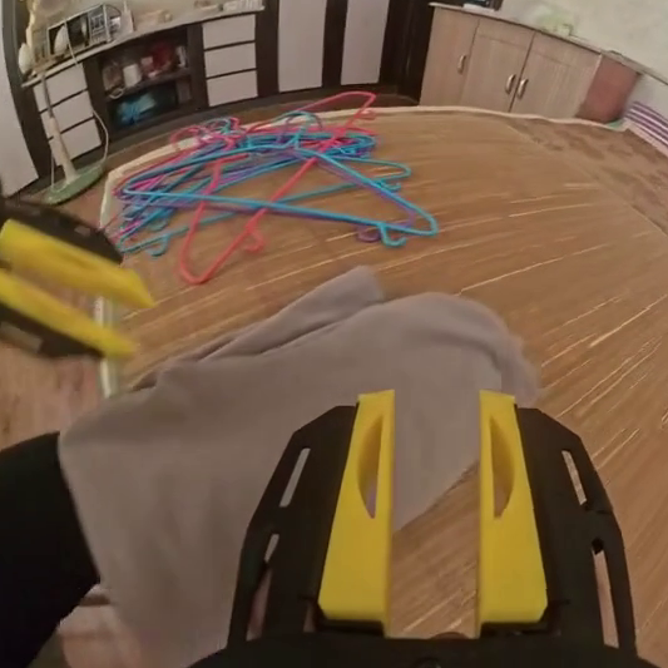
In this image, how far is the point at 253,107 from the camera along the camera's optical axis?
2540 mm

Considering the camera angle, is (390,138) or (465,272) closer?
(465,272)

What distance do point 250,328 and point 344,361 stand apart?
0.322 ft

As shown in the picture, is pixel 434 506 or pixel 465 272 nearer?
pixel 434 506

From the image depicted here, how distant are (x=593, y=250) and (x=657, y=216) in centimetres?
41.8

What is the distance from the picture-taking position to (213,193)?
0.553 metres

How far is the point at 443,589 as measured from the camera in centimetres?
20.4

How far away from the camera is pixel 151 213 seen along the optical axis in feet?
1.694

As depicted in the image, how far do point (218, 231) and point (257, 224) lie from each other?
56mm

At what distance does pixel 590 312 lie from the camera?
385mm

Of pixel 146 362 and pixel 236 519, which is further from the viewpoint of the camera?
pixel 146 362

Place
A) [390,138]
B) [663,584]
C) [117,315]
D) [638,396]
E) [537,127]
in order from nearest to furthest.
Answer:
[663,584] → [638,396] → [117,315] → [390,138] → [537,127]

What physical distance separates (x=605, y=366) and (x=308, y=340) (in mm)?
336

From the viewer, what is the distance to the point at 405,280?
0.411 m

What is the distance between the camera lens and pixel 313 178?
22.43 inches

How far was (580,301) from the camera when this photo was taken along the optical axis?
39.8 cm

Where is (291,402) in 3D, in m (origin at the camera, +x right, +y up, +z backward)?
(-0.035, -0.053, -0.280)

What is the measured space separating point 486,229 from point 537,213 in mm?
142

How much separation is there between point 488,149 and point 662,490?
77.1 cm

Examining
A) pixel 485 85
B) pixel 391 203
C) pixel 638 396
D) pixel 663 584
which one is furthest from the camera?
pixel 485 85

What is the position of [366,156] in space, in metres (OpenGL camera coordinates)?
(0.046, 0.334, -0.632)

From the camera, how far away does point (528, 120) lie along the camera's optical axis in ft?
3.193

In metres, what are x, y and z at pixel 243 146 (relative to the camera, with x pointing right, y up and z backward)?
(-0.175, 0.338, -0.607)
